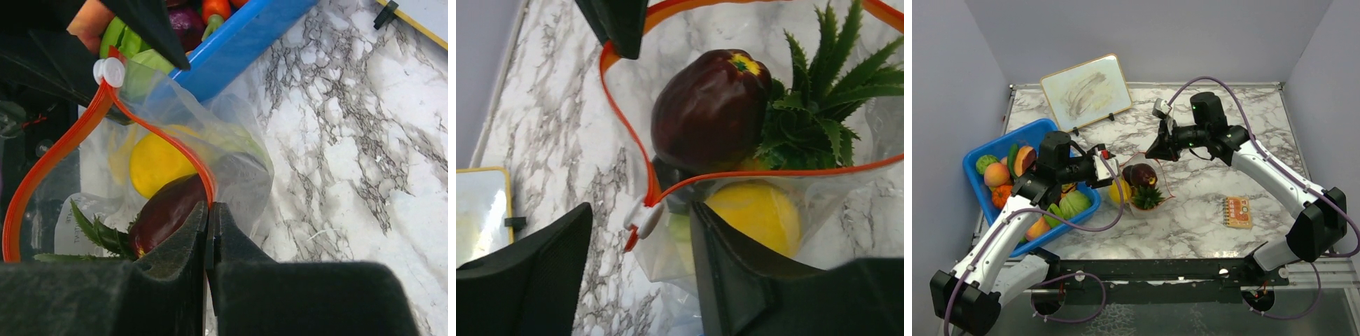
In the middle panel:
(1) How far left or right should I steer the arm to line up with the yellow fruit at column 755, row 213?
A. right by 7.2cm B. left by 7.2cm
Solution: A
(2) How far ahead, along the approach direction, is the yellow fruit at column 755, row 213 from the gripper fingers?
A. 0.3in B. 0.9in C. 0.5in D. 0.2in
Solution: B
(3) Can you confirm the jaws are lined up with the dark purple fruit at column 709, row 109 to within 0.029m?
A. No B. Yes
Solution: A
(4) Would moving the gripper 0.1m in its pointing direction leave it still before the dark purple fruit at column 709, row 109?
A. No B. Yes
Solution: A
